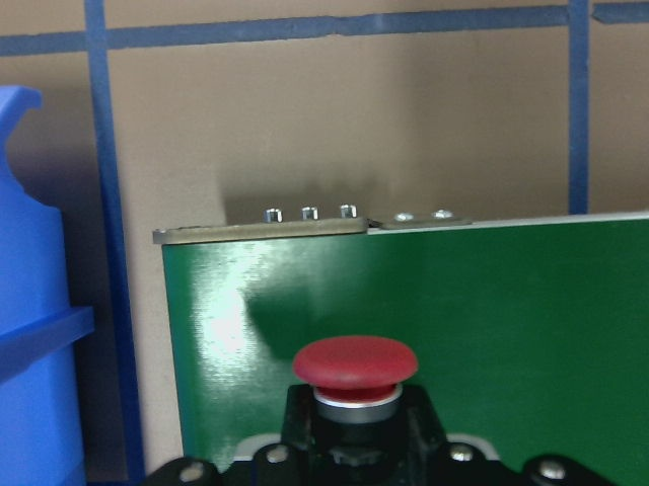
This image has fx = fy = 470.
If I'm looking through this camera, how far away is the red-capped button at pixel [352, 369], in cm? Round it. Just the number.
13

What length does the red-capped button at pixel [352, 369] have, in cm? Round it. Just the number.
4

